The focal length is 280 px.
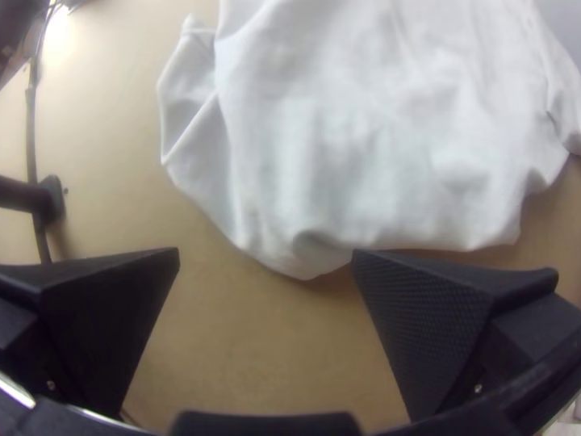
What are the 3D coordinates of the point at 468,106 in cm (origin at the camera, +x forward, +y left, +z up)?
(20.0, -16.6, 9.5)

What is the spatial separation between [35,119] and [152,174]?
206mm

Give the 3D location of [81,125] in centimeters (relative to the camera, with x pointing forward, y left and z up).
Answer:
(20.5, 20.6, 8.6)

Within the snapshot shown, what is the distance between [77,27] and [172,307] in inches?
14.51

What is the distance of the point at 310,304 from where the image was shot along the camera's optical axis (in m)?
0.191

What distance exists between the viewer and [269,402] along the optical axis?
18.5cm

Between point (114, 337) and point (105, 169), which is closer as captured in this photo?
point (114, 337)

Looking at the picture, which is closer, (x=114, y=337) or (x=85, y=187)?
(x=114, y=337)

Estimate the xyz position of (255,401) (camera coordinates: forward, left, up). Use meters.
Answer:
(0.185, 0.024, -0.148)

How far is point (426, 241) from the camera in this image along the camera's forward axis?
0.173 metres

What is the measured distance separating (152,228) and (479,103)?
1.016 feet

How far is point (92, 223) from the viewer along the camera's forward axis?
0.647ft

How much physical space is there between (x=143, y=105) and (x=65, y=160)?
0.102m

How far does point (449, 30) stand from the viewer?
20.9cm

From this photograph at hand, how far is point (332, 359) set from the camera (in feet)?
0.616

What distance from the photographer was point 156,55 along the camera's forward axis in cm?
20.9

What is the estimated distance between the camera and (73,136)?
204mm

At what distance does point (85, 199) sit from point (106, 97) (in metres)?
0.102

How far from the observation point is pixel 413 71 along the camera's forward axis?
20.1 cm

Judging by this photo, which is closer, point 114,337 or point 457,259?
point 114,337

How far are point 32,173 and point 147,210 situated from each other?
0.563ft
